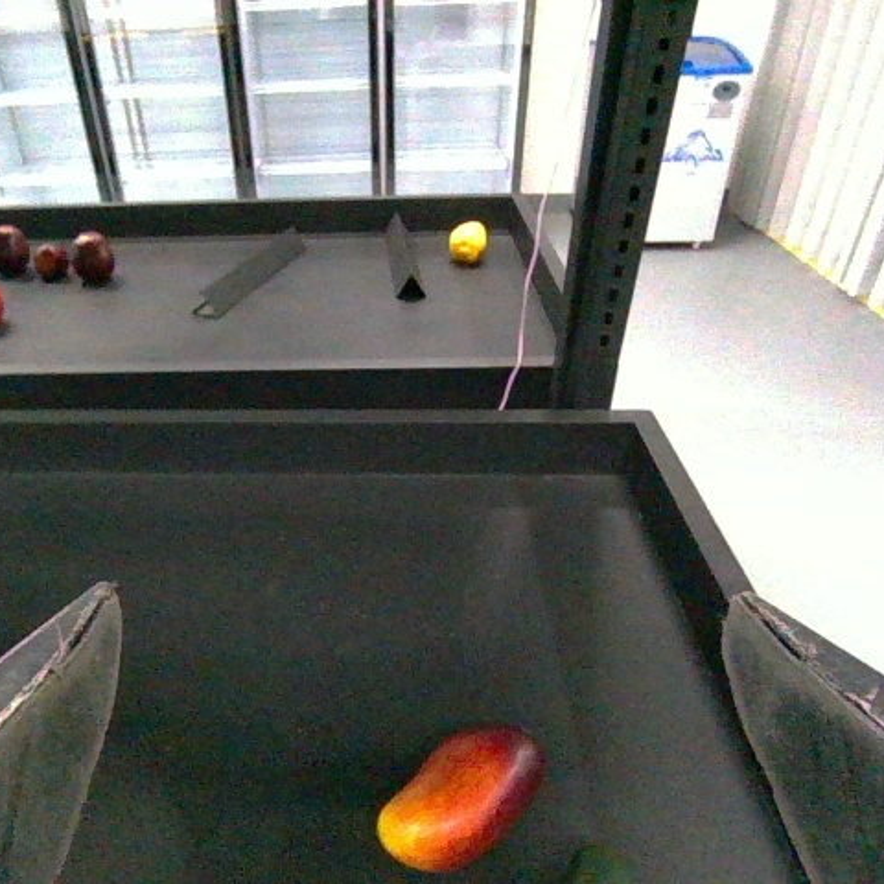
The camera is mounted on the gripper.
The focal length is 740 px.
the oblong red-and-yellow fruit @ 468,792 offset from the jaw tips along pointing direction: 214 mm
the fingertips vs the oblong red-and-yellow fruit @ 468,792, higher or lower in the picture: higher
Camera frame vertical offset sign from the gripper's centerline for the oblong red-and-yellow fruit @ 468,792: down
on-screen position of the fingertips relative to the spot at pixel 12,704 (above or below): above
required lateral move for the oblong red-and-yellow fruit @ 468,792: right
